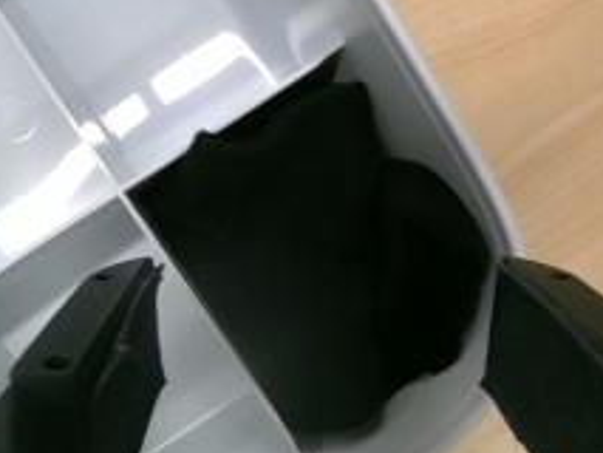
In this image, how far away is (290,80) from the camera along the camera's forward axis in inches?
5.49

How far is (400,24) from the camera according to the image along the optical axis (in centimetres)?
11.8

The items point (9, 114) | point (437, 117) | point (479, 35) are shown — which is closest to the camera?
point (437, 117)

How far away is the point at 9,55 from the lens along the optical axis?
17.7 cm

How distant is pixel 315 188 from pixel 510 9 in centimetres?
10.9

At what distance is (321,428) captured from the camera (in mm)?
145

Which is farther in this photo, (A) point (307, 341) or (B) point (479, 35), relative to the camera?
(B) point (479, 35)

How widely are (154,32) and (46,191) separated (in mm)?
57

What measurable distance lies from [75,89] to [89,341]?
12.4 cm

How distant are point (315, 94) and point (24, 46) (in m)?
0.063

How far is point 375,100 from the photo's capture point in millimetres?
142

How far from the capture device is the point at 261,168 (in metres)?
0.133

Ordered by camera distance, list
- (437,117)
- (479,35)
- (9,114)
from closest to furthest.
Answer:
(437,117), (9,114), (479,35)

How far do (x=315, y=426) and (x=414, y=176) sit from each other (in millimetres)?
62

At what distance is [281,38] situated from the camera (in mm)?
179

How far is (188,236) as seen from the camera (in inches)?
5.64

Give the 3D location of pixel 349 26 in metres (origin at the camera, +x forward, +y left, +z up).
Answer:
(0.132, -0.010, 0.042)

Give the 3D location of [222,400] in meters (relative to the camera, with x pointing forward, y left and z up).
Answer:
(0.190, 0.025, -0.055)

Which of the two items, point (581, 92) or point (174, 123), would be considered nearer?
point (174, 123)

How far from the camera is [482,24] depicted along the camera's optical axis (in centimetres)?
20.1

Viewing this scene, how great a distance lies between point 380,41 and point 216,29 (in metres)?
0.078

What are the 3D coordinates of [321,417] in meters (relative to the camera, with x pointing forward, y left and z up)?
(0.143, -0.005, -0.045)

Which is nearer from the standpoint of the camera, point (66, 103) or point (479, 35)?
point (66, 103)
